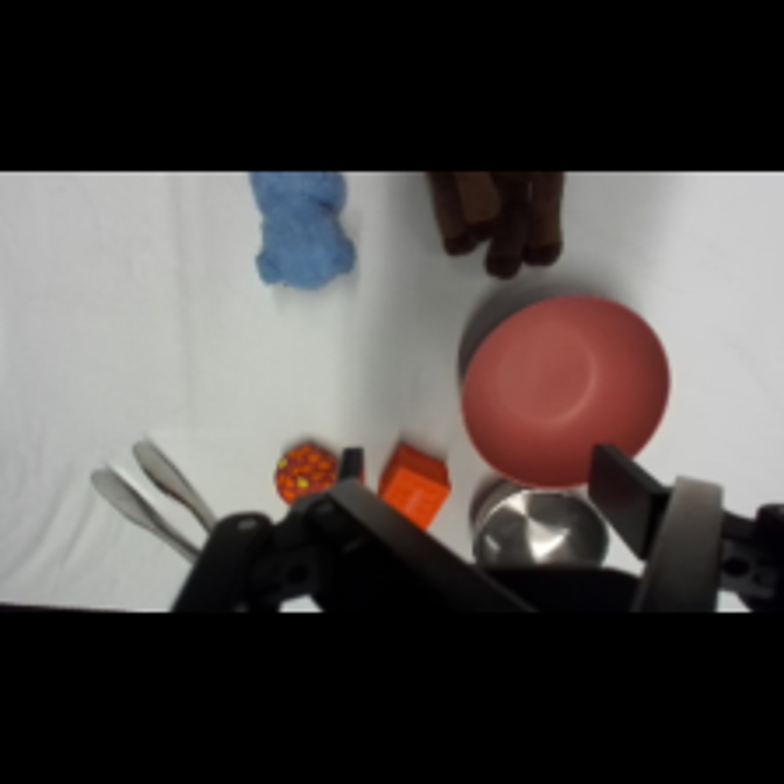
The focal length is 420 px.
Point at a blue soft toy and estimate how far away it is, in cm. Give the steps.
Pixel: (306, 246)
Opposite edges: (264, 232), (337, 226)
Span in the image = √((337 - 264)² + (232 - 226)²) = 73 px
True span ≈ 5.8 cm
Depth = focal length · true span / span in the image = 420 · 5.8 / 73 = 33.4 cm
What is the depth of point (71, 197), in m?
0.376
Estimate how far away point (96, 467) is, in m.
0.462
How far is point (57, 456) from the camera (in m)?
0.459
